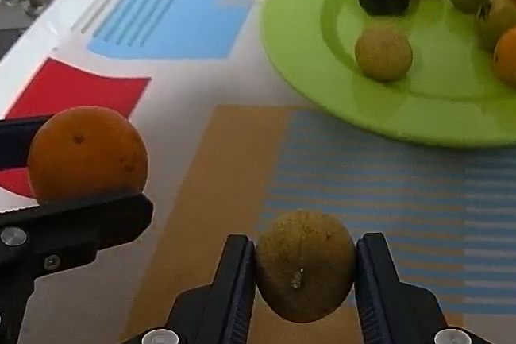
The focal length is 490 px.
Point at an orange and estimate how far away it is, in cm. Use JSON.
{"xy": [82, 152], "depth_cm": 13.1}
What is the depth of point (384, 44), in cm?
23.2
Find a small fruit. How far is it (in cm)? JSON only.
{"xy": [303, 249], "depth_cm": 10.2}
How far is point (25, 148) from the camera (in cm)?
14.6
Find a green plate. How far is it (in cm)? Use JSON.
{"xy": [448, 102], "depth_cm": 22.0}
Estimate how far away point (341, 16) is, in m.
0.286
